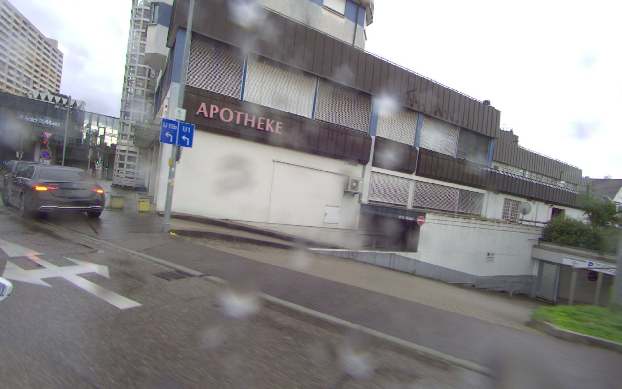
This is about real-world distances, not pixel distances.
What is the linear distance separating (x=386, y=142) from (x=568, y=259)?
11260 millimetres

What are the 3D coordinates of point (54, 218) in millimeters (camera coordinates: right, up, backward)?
(-7185, -411, -8912)

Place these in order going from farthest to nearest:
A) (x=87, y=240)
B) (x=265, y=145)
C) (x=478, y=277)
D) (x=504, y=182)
(x=504, y=182) > (x=478, y=277) > (x=265, y=145) > (x=87, y=240)

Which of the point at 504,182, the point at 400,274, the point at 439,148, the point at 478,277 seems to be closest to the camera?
the point at 400,274

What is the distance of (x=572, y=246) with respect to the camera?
1741 centimetres

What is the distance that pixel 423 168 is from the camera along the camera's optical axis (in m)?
19.4

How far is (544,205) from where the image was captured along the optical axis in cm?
2734

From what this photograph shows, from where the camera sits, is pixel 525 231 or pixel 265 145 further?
pixel 525 231

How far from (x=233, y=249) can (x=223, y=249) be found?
1.21ft

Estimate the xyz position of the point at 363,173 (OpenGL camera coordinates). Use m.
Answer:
(2.80, 1.57, -17.42)

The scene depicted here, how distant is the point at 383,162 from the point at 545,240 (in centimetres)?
1066

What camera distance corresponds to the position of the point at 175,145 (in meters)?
8.58

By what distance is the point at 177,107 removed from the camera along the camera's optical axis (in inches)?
335

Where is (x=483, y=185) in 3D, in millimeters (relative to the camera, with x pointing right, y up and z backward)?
(11932, 1183, -22343)

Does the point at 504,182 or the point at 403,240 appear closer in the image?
the point at 403,240

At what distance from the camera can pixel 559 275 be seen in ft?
57.5

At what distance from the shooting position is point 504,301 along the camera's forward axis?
13.2 metres

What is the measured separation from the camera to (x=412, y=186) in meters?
19.4

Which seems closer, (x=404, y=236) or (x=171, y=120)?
(x=171, y=120)

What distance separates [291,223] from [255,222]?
1.85 meters

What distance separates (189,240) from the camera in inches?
333

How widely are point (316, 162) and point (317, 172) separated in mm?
511

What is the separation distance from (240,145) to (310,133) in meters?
3.43
